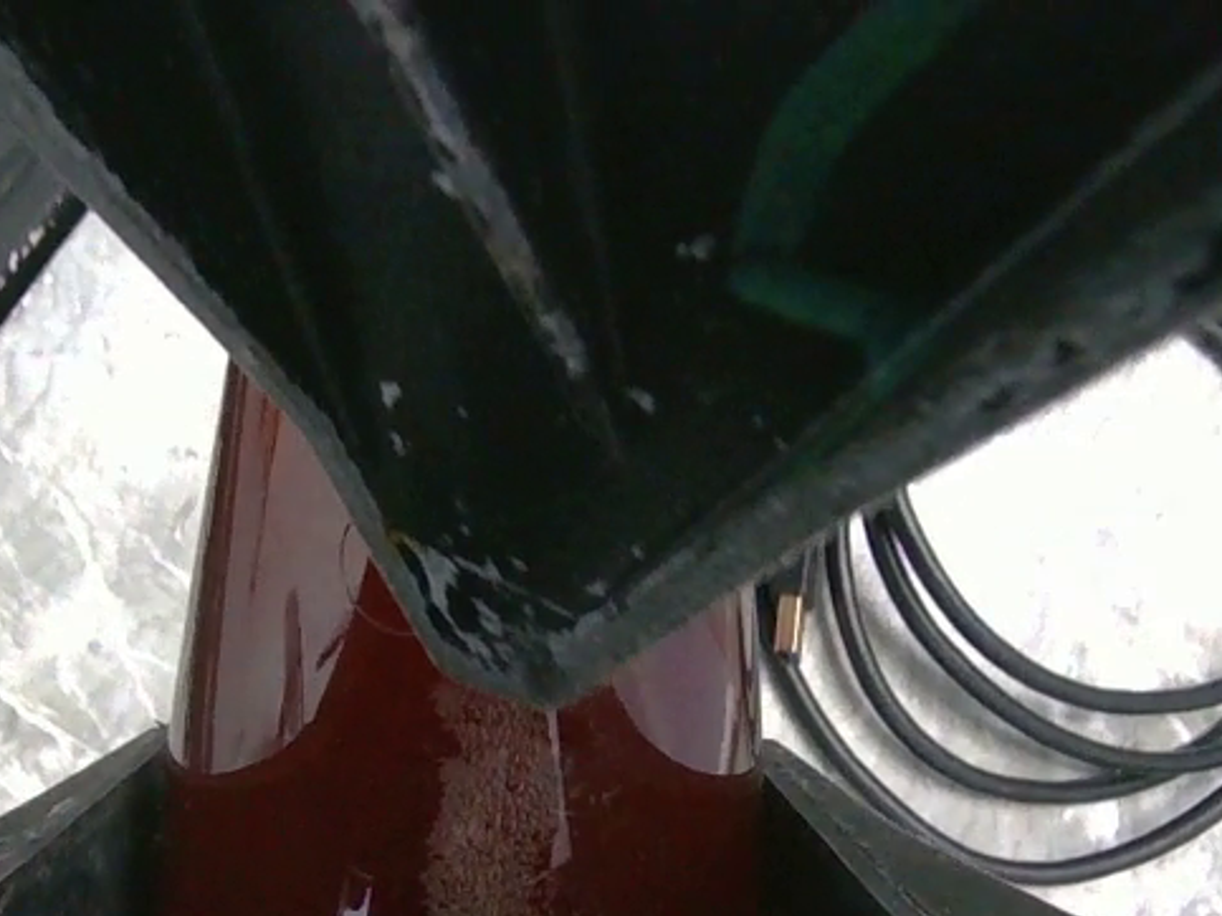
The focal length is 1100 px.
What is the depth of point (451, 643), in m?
0.082
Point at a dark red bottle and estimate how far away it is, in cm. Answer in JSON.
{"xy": [461, 861], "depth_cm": 10.0}
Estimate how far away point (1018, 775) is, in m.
0.251
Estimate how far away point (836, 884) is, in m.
0.100
